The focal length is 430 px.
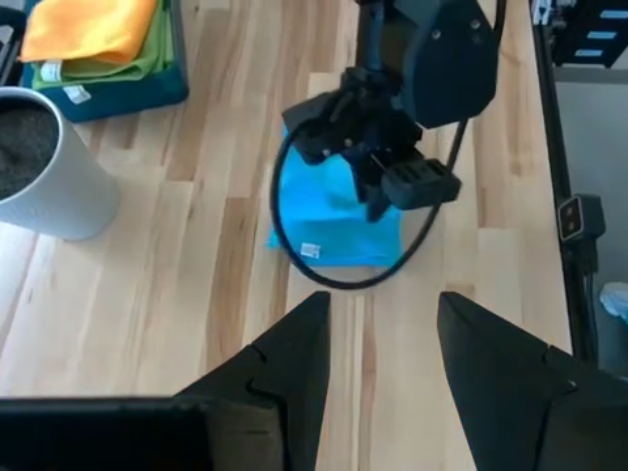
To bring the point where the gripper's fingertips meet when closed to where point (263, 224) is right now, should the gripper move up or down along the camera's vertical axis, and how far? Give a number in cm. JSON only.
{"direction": "up", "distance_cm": 3.3}

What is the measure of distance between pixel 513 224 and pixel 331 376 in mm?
277

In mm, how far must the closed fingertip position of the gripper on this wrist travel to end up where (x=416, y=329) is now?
373

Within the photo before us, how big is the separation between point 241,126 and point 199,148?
6.2cm

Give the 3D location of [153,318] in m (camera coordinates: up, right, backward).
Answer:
(-0.094, -0.180, -0.496)

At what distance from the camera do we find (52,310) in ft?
1.677

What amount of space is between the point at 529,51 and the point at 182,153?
0.498 meters

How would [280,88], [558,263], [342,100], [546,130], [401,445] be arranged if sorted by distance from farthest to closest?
[280,88] > [546,130] > [558,263] > [401,445] > [342,100]

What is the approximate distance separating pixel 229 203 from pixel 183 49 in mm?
253

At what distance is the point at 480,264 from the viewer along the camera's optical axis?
1.560ft

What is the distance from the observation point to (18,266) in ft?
1.754

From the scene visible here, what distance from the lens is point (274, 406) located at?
0.184 ft

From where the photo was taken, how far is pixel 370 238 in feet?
1.577

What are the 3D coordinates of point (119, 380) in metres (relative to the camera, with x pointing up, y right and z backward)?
(-0.157, -0.210, -0.476)

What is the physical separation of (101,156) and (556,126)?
59.9cm

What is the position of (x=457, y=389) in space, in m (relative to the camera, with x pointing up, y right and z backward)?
(-0.033, 0.031, -0.089)

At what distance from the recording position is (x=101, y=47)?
528mm

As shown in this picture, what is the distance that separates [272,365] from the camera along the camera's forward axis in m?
0.067

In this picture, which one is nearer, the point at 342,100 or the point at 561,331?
the point at 342,100

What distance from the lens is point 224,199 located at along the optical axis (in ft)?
1.768

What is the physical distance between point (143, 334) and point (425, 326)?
31.6 cm

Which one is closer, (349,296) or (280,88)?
(349,296)

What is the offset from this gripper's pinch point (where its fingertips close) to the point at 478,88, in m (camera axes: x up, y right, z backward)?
(0.122, 0.094, -0.177)

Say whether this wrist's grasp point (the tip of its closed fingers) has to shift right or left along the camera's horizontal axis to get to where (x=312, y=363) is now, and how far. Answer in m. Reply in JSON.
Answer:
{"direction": "left", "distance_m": 0.020}

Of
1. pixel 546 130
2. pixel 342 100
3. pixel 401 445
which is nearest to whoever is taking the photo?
pixel 342 100

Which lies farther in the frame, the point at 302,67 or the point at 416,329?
the point at 302,67

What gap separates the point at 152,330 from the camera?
49.1 cm
